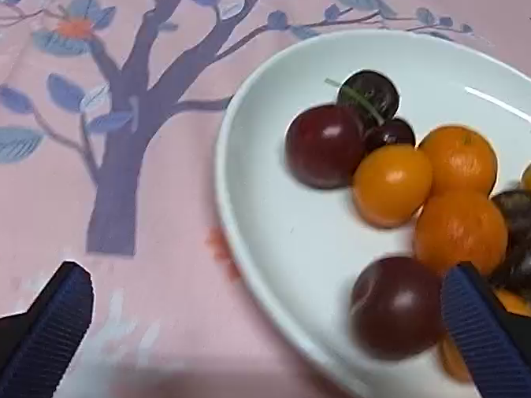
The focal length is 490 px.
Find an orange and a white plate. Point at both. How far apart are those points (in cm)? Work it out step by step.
Orange: at (392, 178), depth ≈ 21.3 cm
White plate: at (301, 245), depth ≈ 21.5 cm
Gap in the image plane ≈ 5.1 cm
Depth gap = 21.5 − 21.3 = 0.2 cm
Total distance = √(gap in the image plane² + depth gap²) = √(5.1² + 0.2²) = 5.1 cm
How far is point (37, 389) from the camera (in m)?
0.078
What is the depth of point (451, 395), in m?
0.169
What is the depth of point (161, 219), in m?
0.218
